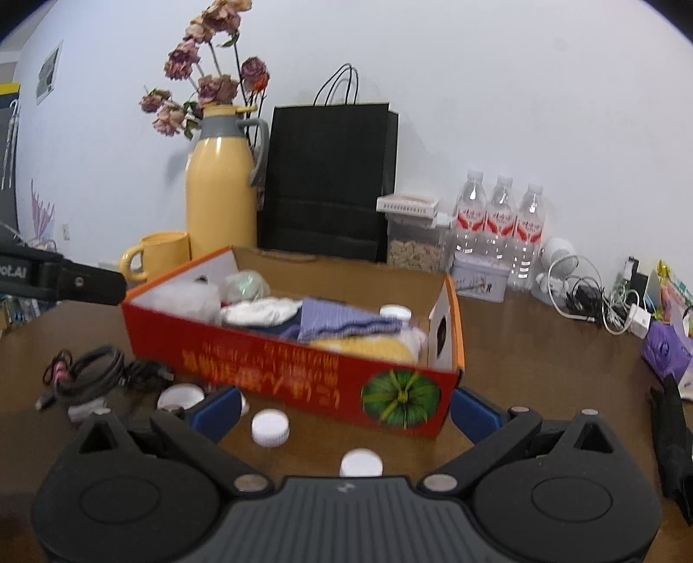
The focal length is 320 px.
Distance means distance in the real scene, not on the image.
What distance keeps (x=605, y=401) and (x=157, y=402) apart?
0.48m

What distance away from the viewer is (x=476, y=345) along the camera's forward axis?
0.39 metres

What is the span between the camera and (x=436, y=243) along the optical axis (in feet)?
1.77

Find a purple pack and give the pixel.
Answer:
[665, 351]

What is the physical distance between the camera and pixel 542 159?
1.687ft

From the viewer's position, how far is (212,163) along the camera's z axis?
481 mm

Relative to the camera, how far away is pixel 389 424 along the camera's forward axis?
0.24 m

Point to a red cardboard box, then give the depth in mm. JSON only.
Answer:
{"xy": [303, 368], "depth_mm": 236}

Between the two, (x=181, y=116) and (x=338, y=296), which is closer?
(x=338, y=296)

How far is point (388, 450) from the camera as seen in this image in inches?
9.05

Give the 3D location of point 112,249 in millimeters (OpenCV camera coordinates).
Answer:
(-942, -254, 1029)

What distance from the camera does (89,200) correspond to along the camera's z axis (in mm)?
985

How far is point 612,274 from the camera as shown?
1.766ft

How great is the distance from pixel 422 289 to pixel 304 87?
55.6 centimetres

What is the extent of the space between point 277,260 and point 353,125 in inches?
11.52

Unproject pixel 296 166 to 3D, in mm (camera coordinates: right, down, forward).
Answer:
(-101, -290, 589)

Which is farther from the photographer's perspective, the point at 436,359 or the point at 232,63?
the point at 232,63

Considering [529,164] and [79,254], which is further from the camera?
[79,254]

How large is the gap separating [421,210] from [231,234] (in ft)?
1.09
